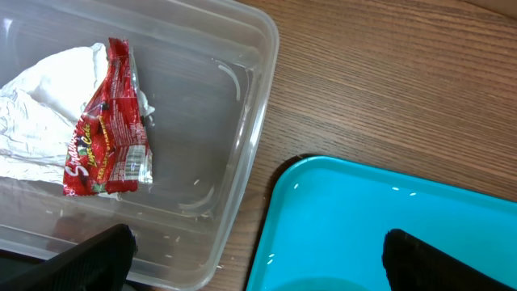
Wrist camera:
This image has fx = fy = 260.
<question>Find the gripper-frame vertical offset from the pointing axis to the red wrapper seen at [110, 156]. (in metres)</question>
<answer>down: 0.035 metres</answer>
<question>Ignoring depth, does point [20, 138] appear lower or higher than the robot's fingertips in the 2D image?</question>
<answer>higher</answer>
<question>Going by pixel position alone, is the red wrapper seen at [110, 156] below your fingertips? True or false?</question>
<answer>false</answer>
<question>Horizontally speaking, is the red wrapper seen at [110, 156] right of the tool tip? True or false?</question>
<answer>false</answer>
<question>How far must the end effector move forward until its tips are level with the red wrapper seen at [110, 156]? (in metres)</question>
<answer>about 0.127 metres</answer>
